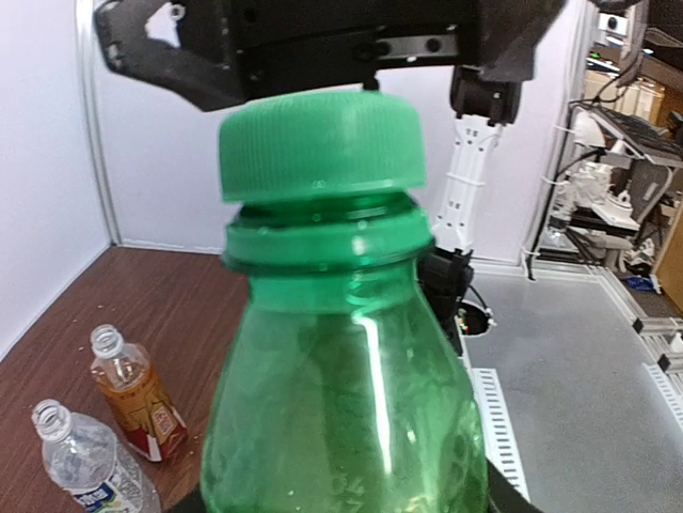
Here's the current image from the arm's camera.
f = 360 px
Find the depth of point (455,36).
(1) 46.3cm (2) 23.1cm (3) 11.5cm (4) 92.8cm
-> 3
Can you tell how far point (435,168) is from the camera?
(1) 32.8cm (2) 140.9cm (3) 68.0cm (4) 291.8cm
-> 3
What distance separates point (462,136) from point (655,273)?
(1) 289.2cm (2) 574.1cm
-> 1
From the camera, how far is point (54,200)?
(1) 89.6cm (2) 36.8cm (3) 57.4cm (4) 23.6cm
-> 3
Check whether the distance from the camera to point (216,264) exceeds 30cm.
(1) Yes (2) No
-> 1
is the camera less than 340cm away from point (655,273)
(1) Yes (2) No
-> 1
